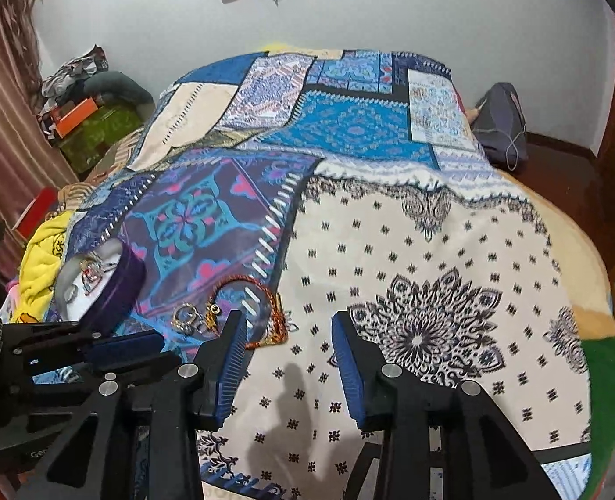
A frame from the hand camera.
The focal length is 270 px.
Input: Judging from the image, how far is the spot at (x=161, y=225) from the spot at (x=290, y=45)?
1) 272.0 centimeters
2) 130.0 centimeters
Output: 2
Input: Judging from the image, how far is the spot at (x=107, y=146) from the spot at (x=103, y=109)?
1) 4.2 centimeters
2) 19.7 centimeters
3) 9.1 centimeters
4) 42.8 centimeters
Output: 4
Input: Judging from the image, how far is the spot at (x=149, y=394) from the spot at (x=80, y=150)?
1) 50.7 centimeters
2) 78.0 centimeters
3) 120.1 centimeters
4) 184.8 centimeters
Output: 4
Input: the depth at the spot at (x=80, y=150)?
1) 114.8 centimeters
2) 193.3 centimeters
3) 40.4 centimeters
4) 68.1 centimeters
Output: 1
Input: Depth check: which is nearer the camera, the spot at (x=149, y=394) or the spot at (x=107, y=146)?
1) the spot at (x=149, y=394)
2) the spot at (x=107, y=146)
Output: 1
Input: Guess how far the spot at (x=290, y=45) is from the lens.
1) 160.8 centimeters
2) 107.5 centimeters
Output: 2
